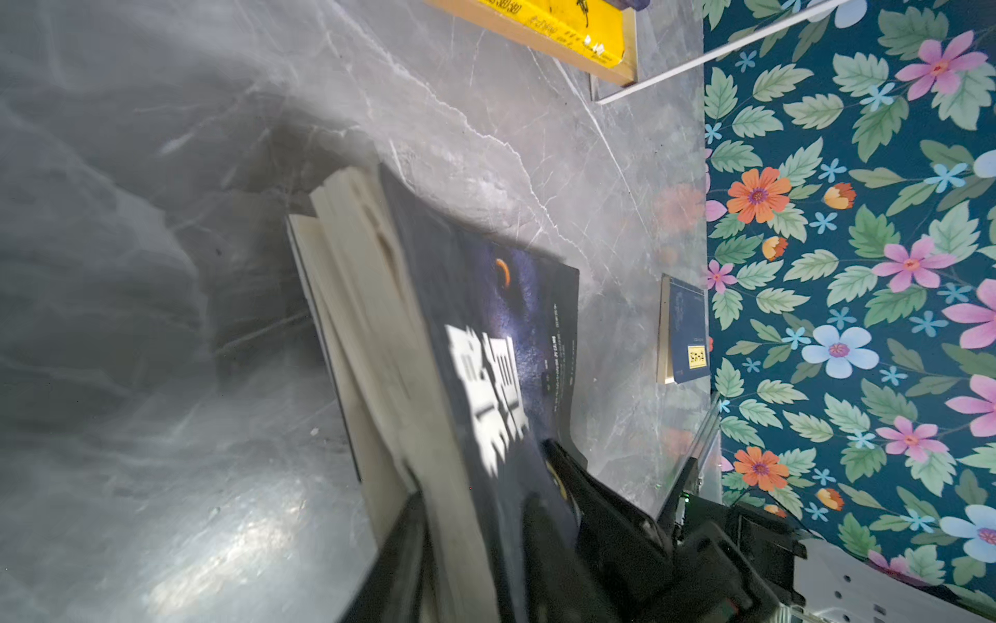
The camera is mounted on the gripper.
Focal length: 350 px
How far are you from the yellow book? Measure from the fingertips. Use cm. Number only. 23.6
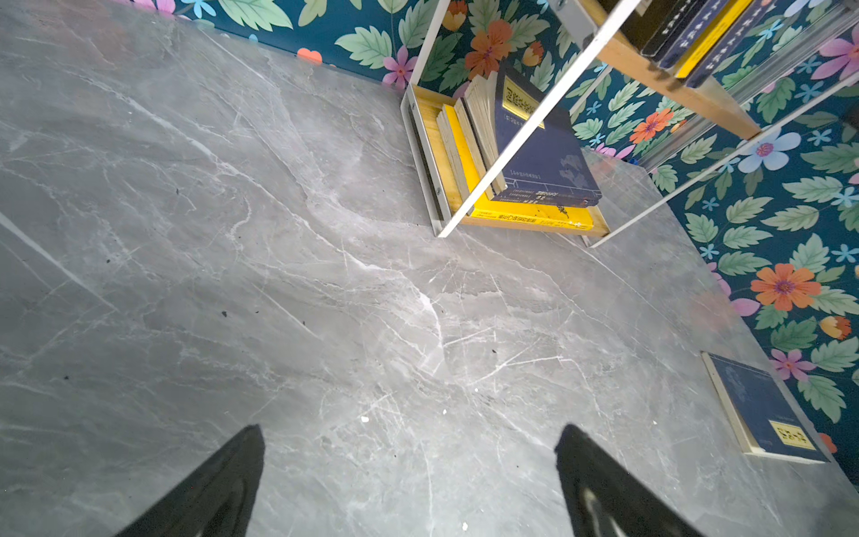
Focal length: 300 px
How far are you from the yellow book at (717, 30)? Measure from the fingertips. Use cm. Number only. 28.4
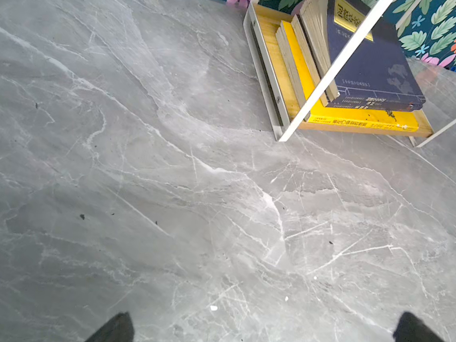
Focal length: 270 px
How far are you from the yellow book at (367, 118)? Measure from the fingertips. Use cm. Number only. 32.1
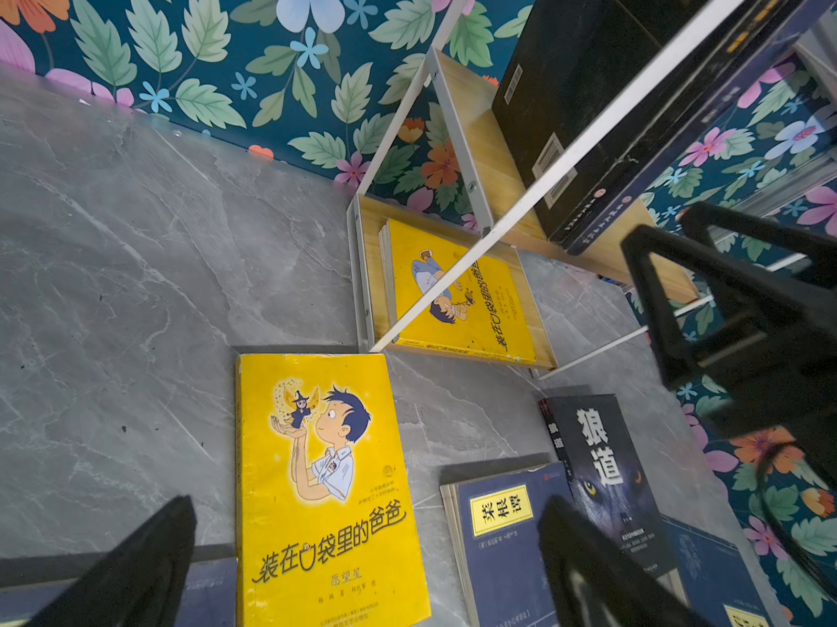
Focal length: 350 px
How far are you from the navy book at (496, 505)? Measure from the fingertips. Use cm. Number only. 32.3
